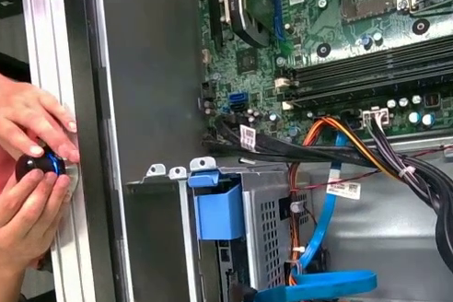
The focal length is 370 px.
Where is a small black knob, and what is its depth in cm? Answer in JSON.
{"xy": [39, 167], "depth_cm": 44.8}
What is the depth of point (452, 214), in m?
0.206
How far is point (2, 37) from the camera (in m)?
1.802
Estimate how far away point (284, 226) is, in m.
0.267
